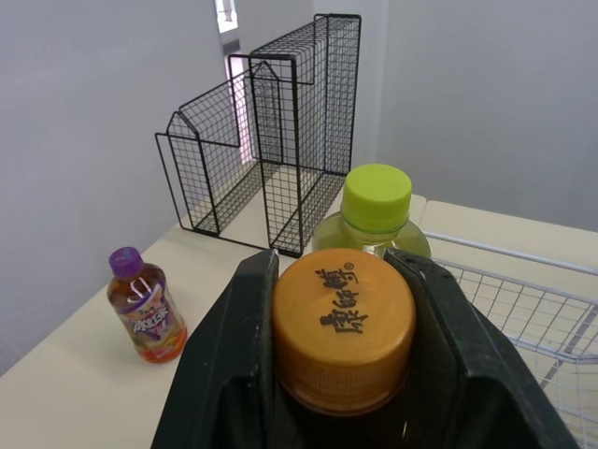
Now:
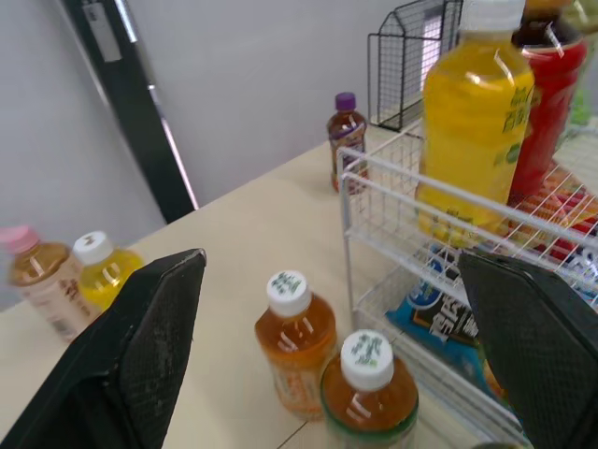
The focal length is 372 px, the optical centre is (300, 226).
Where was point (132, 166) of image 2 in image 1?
out of view
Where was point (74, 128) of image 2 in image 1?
out of view
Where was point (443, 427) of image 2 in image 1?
out of view
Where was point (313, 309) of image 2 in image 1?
out of view
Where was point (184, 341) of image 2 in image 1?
on the gripper
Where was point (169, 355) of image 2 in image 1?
on the gripper
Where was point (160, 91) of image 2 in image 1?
out of view
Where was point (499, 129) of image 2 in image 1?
out of view
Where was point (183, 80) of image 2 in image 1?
out of view
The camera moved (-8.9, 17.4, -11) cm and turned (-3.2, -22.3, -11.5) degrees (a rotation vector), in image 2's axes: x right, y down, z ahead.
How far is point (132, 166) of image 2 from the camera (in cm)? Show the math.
Match in image 1: out of view, so can't triangulate
Depth ≈ 71.4 cm
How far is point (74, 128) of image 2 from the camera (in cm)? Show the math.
Match in image 1: out of view, so can't triangulate
Depth ≈ 61.5 cm
